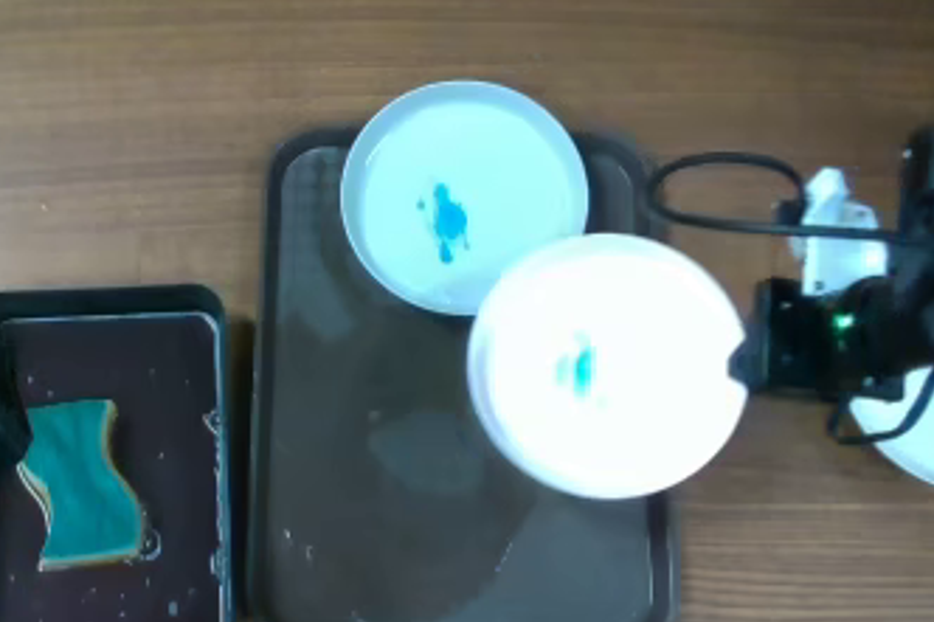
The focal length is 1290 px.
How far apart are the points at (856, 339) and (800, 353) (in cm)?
4.4
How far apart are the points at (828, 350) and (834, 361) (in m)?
0.007
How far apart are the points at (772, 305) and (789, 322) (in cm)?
1.5
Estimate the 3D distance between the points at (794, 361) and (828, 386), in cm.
2.8
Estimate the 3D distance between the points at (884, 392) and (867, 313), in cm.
8.7
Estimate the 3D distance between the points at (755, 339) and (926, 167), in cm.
16.4
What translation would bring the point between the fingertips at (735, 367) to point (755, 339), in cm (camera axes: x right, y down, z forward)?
0.1, -1.7, -3.6
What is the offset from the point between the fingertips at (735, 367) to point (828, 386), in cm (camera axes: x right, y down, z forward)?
2.4, 1.6, -9.9
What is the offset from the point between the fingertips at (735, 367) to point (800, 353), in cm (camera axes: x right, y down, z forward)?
0.5, -0.4, -10.3
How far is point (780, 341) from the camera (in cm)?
76.0
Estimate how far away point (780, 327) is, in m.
0.76
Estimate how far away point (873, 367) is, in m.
0.73
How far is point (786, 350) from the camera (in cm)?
76.0
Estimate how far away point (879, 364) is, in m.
0.72
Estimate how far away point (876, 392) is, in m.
0.78
